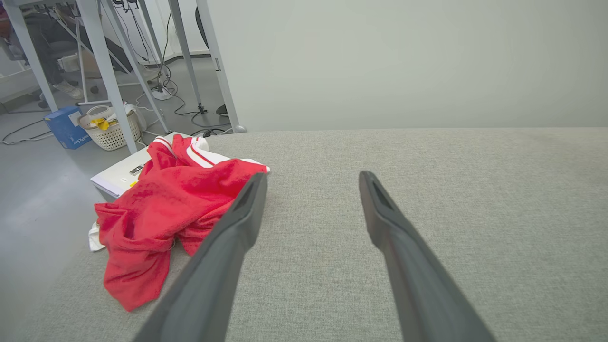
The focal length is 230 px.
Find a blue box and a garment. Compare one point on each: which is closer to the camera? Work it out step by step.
Blue box: at (72, 137), depth ≈ 111.8 cm
Garment: at (178, 200), depth ≈ 22.9 cm
Depths: 22.9 < 111.8
Closer to the camera: garment
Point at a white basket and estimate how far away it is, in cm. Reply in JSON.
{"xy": [108, 138], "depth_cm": 104.4}
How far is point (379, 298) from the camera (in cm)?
19.2
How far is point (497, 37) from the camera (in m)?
0.48
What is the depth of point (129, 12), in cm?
169.6
